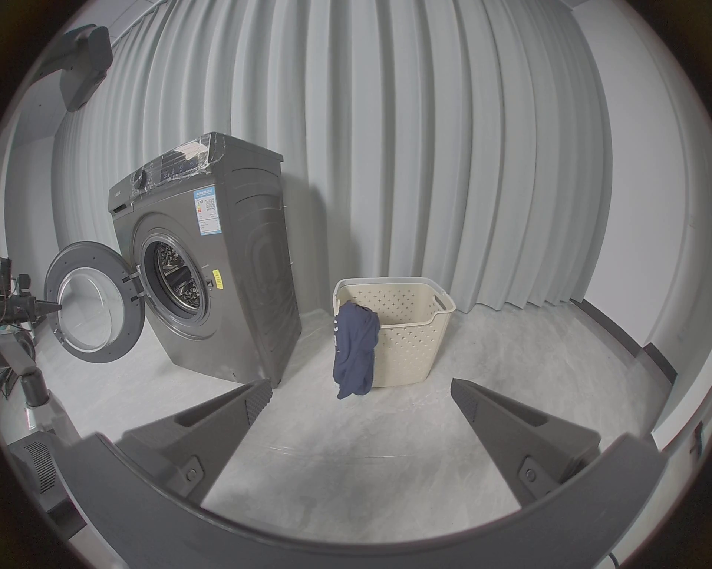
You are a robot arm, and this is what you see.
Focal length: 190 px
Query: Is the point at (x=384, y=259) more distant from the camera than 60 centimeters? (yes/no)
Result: Yes.
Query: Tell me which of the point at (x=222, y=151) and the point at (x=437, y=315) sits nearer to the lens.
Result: The point at (x=222, y=151).
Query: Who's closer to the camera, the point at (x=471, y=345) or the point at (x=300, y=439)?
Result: The point at (x=300, y=439).
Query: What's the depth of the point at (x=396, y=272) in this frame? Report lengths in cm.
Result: 101.9 centimeters.
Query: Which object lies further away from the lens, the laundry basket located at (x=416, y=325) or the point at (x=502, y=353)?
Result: The point at (x=502, y=353).
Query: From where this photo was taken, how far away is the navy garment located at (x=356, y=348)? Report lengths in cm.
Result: 48.4 centimeters.
